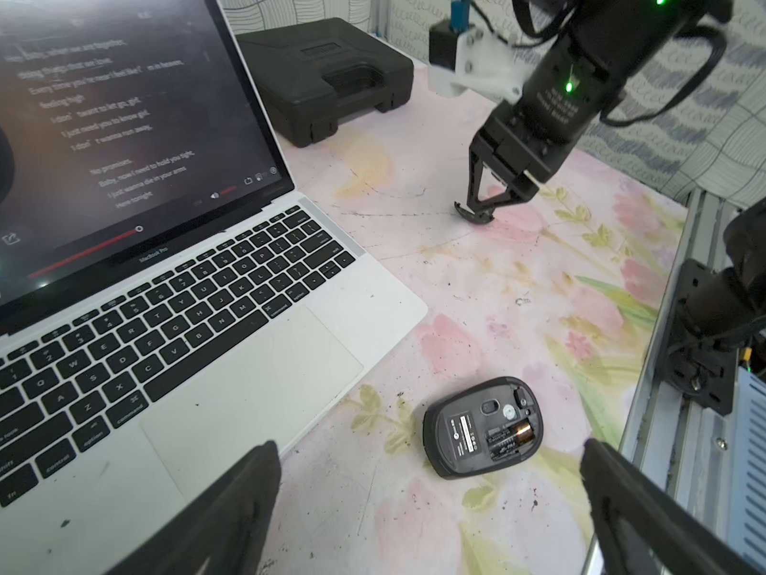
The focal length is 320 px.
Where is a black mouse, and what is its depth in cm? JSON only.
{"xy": [484, 429], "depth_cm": 24.7}
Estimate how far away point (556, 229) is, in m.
0.44
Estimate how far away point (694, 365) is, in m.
0.33
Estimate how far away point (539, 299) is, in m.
0.36
